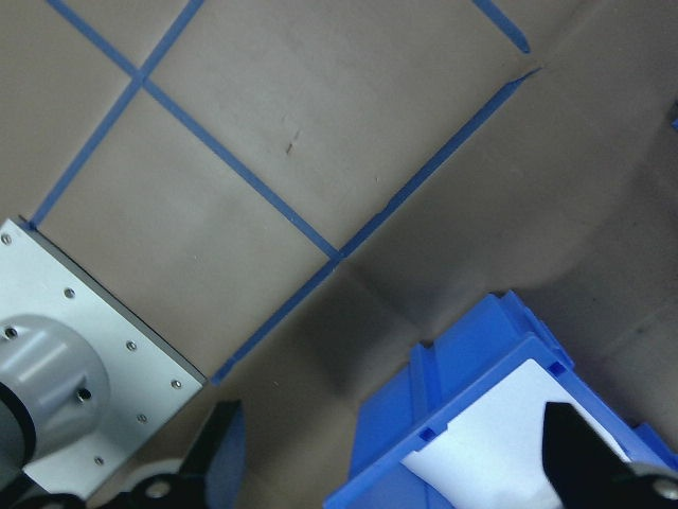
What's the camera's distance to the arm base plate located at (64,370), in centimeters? 45.6 cm
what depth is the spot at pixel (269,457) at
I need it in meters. 0.517 m
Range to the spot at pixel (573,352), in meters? 0.453 m
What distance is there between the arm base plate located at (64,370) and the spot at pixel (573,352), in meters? 0.473 m
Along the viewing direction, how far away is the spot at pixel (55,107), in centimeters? 44.6 cm
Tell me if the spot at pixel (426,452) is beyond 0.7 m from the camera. No
